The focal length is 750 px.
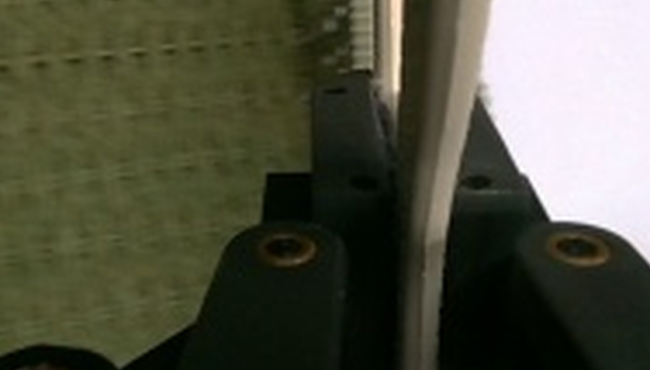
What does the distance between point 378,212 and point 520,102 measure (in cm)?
29.0

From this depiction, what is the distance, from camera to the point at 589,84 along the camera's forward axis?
1.235ft

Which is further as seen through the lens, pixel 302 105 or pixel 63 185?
pixel 302 105

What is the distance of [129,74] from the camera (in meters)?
0.29

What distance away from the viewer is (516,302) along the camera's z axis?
7.6 centimetres

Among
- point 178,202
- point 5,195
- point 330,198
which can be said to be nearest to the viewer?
point 330,198

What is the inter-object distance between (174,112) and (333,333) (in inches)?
9.55

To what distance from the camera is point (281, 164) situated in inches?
12.27

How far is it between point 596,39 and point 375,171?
325 mm

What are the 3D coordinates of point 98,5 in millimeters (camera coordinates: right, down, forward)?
(-88, -71, 290)

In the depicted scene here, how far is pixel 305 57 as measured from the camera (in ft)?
1.04

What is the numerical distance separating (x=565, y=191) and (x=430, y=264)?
1.016 ft

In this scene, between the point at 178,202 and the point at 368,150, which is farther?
the point at 178,202

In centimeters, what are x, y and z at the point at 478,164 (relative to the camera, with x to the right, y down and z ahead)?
(1.9, -0.3, 9.1)

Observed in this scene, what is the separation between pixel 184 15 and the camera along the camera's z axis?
0.30m

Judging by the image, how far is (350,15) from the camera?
11.24 inches

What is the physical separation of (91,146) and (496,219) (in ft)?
0.75

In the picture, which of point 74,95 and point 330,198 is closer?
point 330,198

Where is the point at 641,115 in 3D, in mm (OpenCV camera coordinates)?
(166, -37, 388)

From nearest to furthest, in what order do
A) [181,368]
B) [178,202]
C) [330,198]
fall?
[181,368]
[330,198]
[178,202]

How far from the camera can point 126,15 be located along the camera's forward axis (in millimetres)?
293

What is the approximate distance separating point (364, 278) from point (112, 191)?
219mm

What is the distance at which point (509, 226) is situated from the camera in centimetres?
8.4
